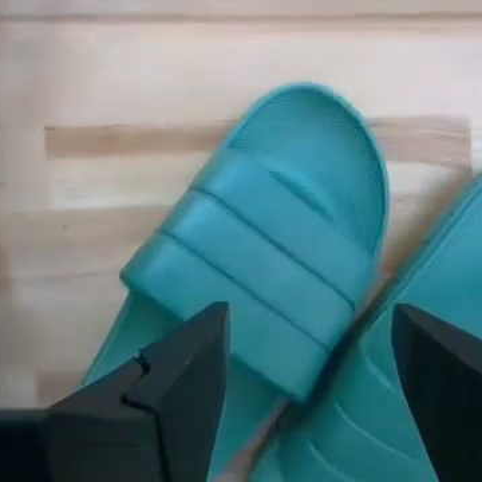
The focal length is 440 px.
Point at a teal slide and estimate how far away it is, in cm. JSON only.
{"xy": [264, 245], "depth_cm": 19.1}
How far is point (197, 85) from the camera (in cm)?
23.6
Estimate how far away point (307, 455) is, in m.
0.208
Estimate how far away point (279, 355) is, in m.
0.190
